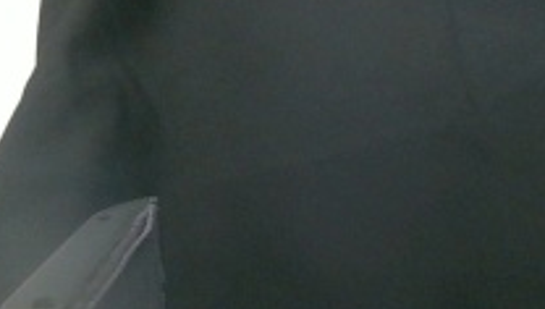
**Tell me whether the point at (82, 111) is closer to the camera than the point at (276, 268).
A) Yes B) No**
B) No

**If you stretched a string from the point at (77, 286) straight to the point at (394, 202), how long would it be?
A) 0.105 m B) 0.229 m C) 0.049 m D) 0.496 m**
A) 0.105 m

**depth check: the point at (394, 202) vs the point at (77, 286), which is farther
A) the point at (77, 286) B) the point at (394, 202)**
B) the point at (394, 202)

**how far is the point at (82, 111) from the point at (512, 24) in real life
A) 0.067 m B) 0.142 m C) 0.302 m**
B) 0.142 m

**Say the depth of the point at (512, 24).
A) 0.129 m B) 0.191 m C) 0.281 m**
B) 0.191 m

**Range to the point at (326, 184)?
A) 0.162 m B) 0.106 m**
A) 0.162 m

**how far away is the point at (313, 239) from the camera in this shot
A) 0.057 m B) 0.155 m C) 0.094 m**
B) 0.155 m

